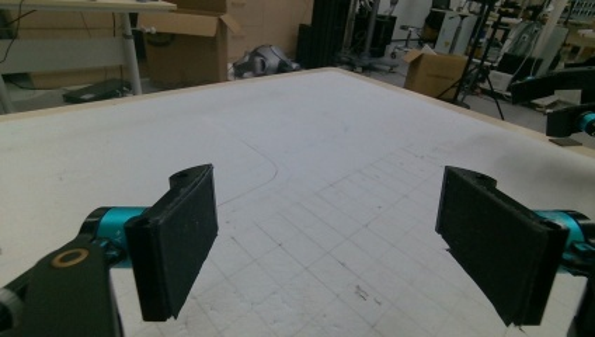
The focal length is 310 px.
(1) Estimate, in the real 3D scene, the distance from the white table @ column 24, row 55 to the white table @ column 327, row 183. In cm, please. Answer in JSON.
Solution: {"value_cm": 189.5}
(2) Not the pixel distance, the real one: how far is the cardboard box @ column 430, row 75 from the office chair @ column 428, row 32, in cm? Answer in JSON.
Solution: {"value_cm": 183.8}
